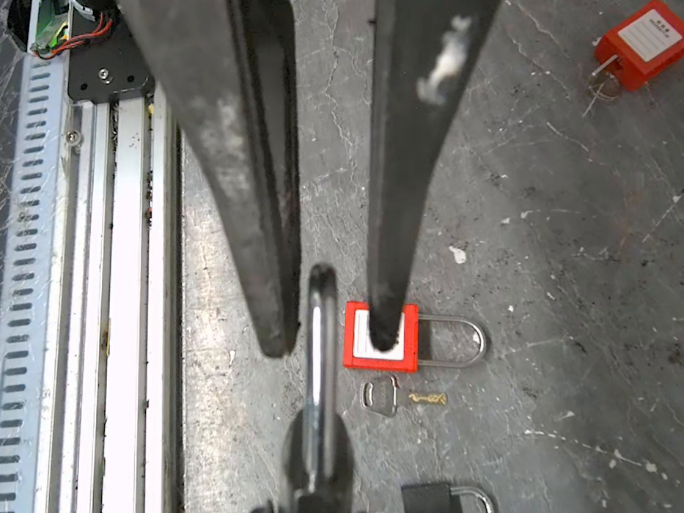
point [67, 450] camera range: 0.321 meters
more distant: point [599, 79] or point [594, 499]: point [599, 79]
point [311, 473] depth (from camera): 0.078 meters
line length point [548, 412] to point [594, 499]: 0.049 meters
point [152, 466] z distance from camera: 0.318 meters
